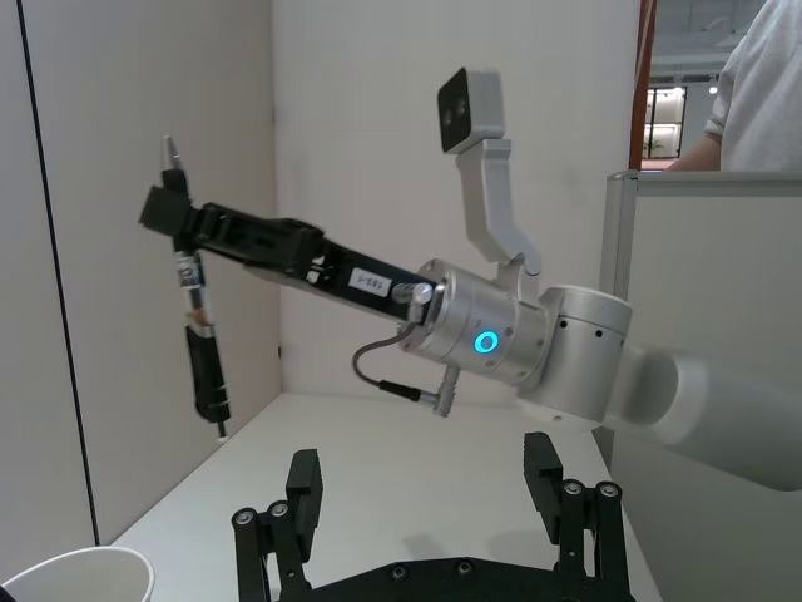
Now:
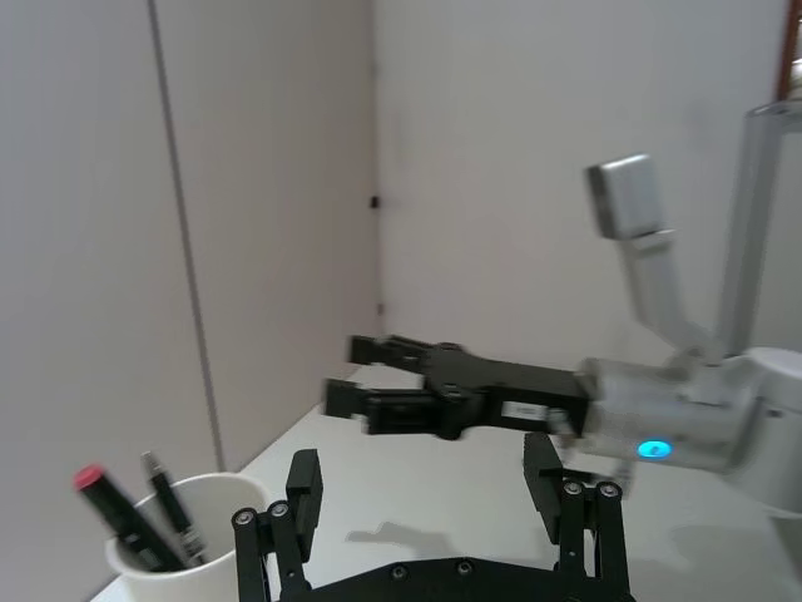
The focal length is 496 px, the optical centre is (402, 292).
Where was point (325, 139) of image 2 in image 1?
[221, 183]
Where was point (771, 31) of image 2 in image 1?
[623, 109]
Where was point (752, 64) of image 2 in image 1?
[610, 134]
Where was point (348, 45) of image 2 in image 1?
[248, 91]
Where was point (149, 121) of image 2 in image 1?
[20, 163]
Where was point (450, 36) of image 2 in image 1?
[349, 90]
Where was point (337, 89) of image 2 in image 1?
[235, 134]
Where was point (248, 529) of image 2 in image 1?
on the gripper
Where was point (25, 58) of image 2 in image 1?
out of view
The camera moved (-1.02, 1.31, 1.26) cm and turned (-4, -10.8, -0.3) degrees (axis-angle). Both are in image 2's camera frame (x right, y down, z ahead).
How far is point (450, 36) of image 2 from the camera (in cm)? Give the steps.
Same point in image 1: (349, 90)
Lens distortion: small
Without the rotation = (349, 90) rotated by (4, 10.8, 0.3) degrees = (444, 49)
Parallax in y = 49 - 36 = 13 px
Pixels from centre = 49 - 292 = -243 px
Depth = (focal length · move down - pixels from centre · move ahead) / parallax = (496 · 1.31 - (-243) · 1.26) / 13 = (649.76 - (-306.18)) / 13 = 955.94 / 13 = 73.5 cm
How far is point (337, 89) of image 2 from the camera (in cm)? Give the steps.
Same point in image 1: (235, 134)
Lens distortion: small
Without the rotation = (235, 134) rotated by (4, 10.8, 0.3) degrees = (332, 102)
Parallax in y = 102 - 89 = 13 px
Pixels from centre = 102 - 292 = -190 px
Depth = (focal length · move down - pixels from centre · move ahead) / parallax = (496 · 1.31 - (-190) · 1.26) / 13 = (649.76 - (-239.4)) / 13 = 889.16 / 13 = 68.4 cm
